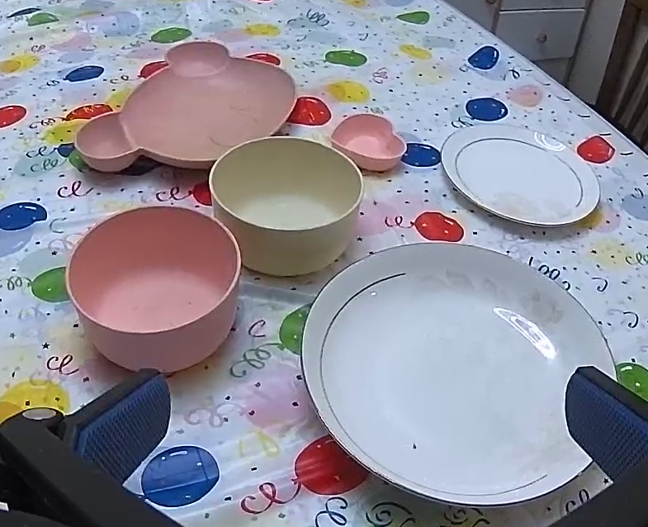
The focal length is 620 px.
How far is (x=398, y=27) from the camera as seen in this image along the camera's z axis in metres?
0.786

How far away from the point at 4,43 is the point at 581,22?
1.266 meters

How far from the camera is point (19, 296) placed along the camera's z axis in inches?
16.24

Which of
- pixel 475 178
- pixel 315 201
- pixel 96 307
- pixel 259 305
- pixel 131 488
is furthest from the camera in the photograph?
pixel 475 178

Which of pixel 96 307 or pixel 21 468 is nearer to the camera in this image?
pixel 21 468

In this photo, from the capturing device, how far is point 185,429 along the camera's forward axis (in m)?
0.354

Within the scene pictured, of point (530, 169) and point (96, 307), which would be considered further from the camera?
point (530, 169)

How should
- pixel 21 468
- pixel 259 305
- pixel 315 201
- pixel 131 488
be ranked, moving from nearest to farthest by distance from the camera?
1. pixel 21 468
2. pixel 131 488
3. pixel 259 305
4. pixel 315 201

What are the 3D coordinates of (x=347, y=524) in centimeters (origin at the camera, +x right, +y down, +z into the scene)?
(1.1, 14.4, 32.0)

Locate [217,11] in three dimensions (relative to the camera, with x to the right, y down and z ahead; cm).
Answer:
(-14.7, -33.5, 77.2)

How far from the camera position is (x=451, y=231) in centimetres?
49.9

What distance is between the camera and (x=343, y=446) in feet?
1.051

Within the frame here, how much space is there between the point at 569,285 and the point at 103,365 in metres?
0.351

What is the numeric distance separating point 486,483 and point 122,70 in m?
0.571

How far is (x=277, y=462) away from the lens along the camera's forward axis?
0.343m

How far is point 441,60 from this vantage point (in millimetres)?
727

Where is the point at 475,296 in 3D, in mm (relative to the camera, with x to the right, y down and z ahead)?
(108, 24, 431)

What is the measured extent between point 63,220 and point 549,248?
1.320ft

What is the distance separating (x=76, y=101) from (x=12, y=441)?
0.594 m

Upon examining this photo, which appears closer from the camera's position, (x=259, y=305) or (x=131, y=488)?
(x=131, y=488)

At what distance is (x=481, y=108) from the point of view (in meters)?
0.650

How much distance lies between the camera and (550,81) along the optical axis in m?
0.719

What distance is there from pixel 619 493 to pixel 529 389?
32.8 cm
